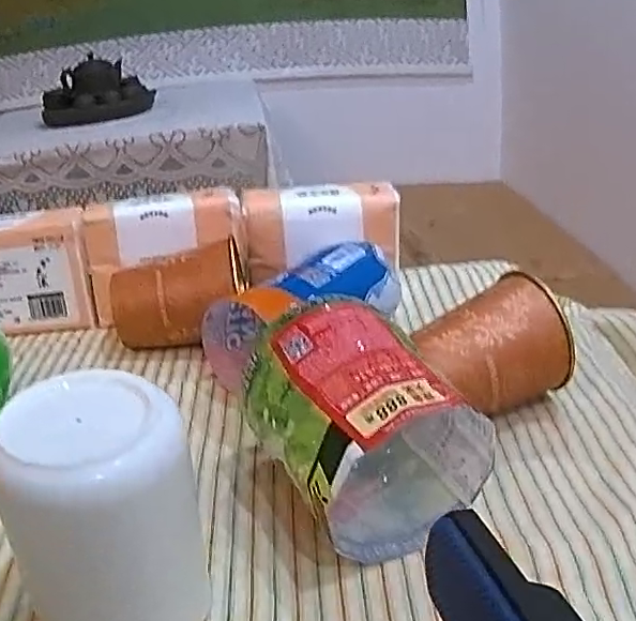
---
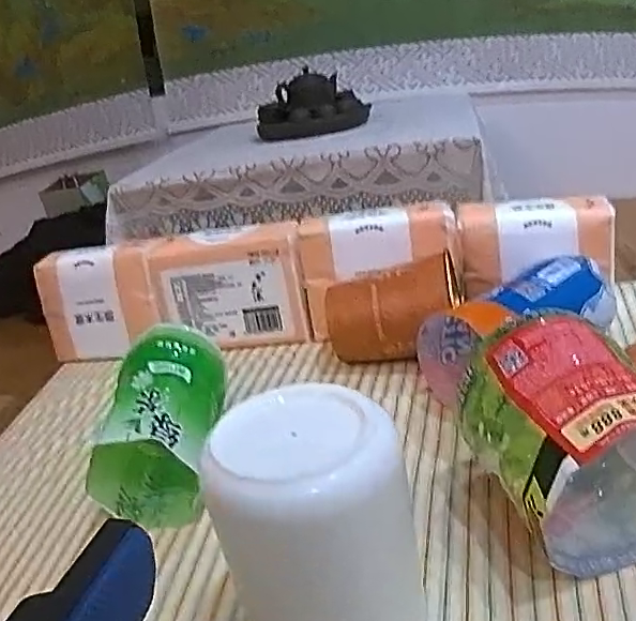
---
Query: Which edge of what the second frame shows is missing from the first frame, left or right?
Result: left
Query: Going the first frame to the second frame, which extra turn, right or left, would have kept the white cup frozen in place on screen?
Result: right
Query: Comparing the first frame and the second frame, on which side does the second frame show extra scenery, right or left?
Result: left
